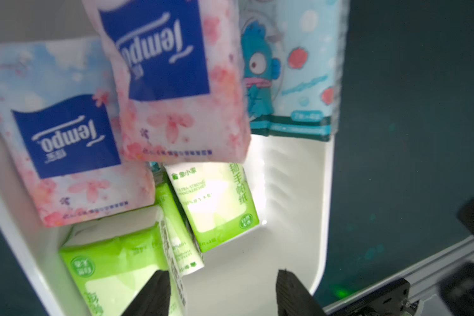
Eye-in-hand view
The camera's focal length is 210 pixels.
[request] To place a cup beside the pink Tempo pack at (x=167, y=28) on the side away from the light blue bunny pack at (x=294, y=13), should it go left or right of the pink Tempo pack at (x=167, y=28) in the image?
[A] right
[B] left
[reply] [B] left
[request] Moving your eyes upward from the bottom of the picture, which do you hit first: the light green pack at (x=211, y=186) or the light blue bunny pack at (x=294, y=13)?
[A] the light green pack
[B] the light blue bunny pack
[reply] [A] the light green pack
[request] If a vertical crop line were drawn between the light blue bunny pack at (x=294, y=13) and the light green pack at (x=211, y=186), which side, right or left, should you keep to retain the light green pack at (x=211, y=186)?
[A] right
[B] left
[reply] [B] left
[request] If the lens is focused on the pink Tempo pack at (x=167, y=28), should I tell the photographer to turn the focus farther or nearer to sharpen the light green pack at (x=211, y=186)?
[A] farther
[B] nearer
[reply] [A] farther
